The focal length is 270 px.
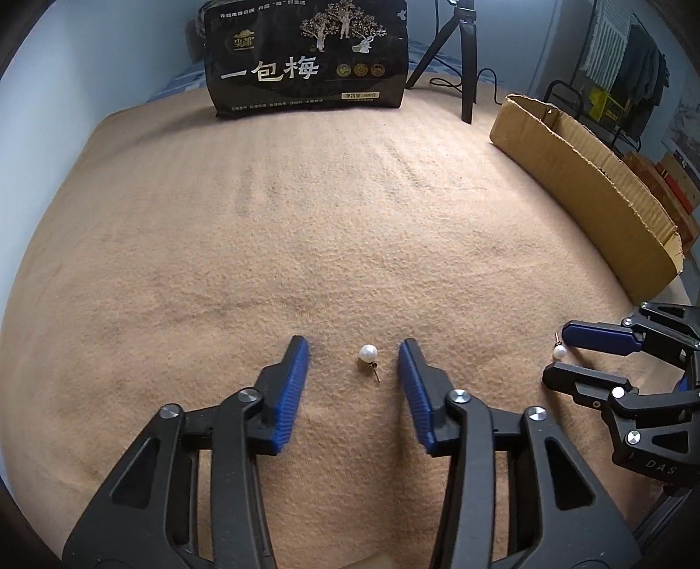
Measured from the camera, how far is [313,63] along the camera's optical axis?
235mm

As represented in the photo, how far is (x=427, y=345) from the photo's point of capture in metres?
0.129

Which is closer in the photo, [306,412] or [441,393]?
[441,393]

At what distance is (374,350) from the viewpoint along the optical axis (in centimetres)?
12.1

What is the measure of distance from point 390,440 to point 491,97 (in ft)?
1.937

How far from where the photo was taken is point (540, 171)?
0.212 metres

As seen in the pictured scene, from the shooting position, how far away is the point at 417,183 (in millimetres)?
197

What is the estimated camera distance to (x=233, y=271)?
0.145 m

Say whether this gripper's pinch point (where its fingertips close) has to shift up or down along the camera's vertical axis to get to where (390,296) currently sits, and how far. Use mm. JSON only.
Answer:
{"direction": "up", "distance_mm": 24}

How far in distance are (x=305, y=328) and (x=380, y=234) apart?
75mm

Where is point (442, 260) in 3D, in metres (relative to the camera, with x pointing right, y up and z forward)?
(0.056, 0.010, 0.158)

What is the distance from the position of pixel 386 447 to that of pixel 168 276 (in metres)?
0.154

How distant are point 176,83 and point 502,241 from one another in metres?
0.816

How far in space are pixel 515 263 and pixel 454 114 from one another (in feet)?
0.847

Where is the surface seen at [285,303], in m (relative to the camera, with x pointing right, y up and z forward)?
(-0.033, -0.014, 0.137)

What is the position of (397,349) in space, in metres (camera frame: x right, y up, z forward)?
(0.023, -0.036, 0.128)

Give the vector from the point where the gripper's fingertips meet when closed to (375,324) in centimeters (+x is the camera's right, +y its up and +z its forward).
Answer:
(1.3, 1.1, 0.4)

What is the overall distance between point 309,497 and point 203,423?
0.215 feet

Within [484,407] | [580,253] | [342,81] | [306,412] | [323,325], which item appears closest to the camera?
[484,407]

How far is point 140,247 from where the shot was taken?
0.150 metres

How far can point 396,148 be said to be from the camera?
0.742 ft

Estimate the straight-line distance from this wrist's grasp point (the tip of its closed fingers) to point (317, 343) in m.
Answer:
0.016

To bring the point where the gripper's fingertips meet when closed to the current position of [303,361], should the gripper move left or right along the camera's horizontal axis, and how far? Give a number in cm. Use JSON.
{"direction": "left", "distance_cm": 2.0}

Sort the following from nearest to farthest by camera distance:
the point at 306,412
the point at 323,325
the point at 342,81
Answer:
the point at 306,412 < the point at 323,325 < the point at 342,81

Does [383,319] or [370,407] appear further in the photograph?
[383,319]

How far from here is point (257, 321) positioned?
0.131 meters

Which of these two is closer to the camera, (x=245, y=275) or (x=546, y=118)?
(x=245, y=275)
